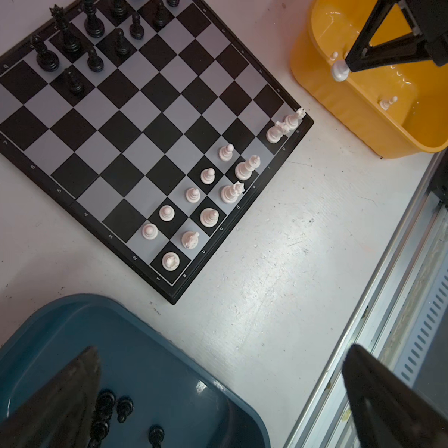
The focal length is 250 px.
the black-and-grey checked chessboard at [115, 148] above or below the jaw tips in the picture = above
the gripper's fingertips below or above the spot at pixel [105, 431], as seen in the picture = above
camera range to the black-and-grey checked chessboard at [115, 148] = 267 mm
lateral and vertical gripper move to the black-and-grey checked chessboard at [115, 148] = left 108 mm / up 32 mm
